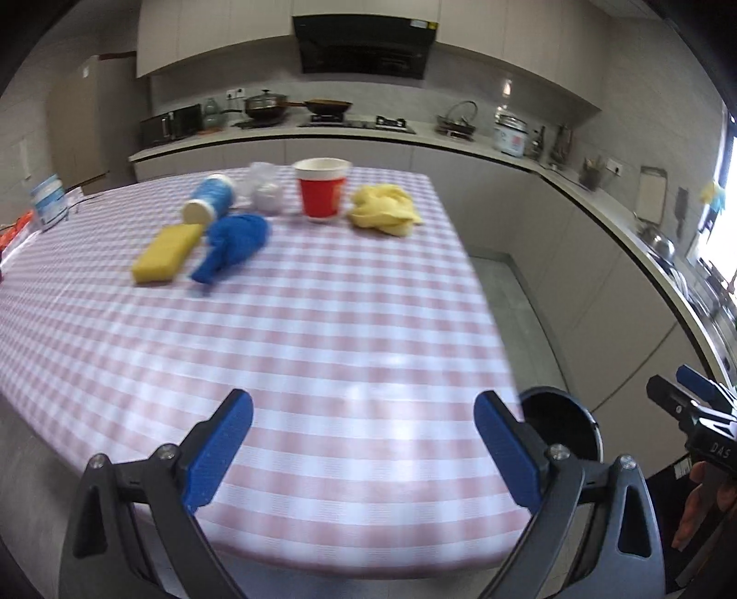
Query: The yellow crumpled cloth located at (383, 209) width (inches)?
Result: 3.9 in
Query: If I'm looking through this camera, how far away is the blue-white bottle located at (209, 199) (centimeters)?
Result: 33.1 cm
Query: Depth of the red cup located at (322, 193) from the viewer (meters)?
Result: 0.345 m
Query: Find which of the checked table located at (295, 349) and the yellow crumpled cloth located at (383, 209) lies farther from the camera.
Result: The yellow crumpled cloth
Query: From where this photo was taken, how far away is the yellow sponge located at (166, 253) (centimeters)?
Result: 27.6 cm
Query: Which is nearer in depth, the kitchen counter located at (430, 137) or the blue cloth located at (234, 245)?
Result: The blue cloth
